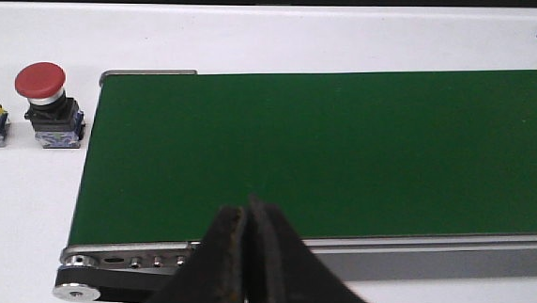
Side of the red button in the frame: left.
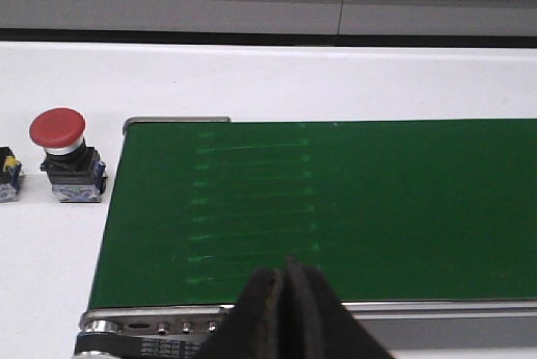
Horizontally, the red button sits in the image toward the left.
